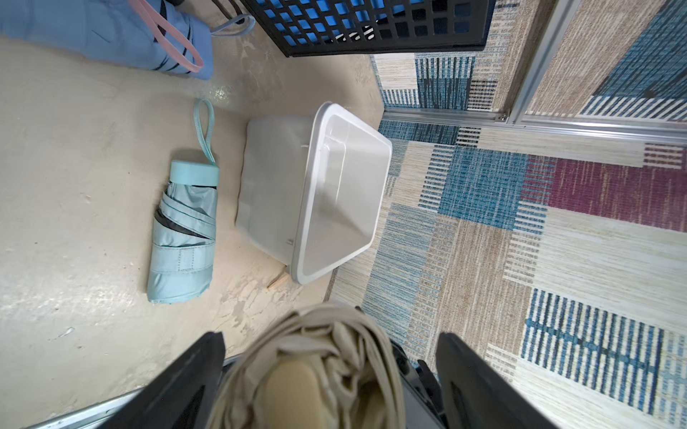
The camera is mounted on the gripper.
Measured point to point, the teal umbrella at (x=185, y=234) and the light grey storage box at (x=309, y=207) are 144mm apart.
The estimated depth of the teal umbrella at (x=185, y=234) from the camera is 274mm.
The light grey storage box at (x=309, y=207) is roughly 202mm across.
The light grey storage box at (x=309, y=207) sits 274mm from the camera.
